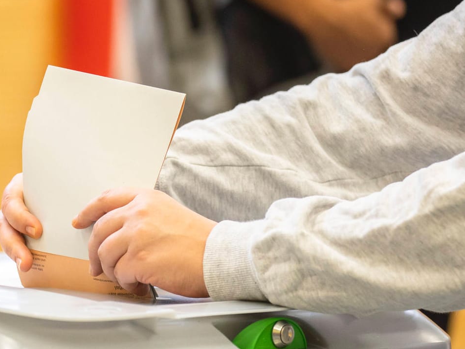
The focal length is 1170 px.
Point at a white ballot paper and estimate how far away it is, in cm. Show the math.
Pixel: (88, 163)
Edge pixels: (40, 287), (119, 80)
Apparent size = √((119 - 40)² + (287 - 80)²) = 222 px
Physical size ≈ 20.7 cm
Distance = focal length × physical size / apparent size = 1170 × 20.7 / 222 = 109.1 cm
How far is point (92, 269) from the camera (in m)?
1.10
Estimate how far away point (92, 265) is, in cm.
109.7
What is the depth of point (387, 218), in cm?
99.0
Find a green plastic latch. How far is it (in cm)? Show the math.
Pixel: (271, 335)
Edge pixels: (233, 339), (304, 335)
Apparent size = √((304 - 233)² + (339 - 335)²) = 71 px
Physical size ≈ 6.1 cm
Distance = focal length × physical size / apparent size = 1170 × 6.1 / 71 = 100.5 cm
